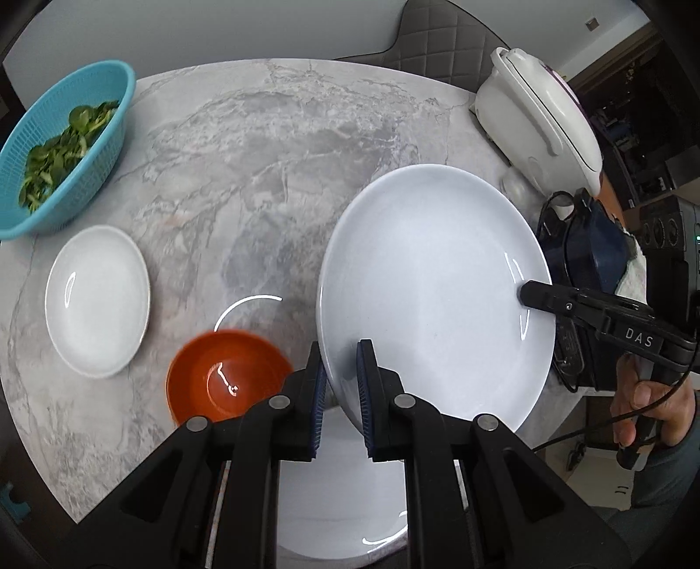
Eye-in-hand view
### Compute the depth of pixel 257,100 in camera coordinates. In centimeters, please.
Approximately 31.2 cm.

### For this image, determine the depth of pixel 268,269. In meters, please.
The depth is 0.273 m.

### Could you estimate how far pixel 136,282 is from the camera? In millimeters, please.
That's 223 mm.

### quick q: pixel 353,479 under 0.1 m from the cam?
nope

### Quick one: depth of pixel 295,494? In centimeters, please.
Around 23.0 cm.

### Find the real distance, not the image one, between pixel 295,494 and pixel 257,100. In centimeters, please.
My estimate is 51.0 cm.

